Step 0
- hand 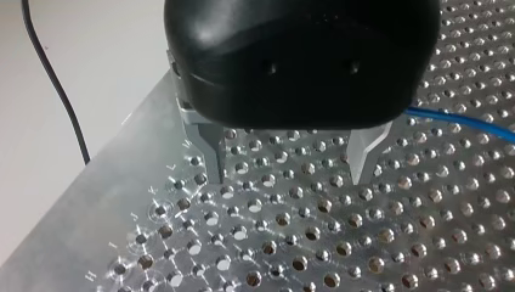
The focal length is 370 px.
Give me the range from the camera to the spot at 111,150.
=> Approximately 25.2 cm.
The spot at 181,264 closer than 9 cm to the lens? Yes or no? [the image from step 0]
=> No.
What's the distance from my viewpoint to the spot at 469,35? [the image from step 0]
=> Approximately 31.6 cm.
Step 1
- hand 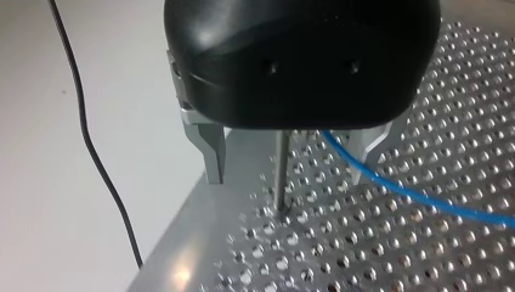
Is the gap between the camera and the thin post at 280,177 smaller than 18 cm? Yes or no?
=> No.
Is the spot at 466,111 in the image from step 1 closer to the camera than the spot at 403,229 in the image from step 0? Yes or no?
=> No.
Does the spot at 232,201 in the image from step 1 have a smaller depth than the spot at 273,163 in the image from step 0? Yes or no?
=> No.
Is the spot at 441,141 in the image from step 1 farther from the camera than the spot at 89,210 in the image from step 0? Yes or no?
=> Yes.
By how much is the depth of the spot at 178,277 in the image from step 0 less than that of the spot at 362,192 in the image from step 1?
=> 9.2 cm.
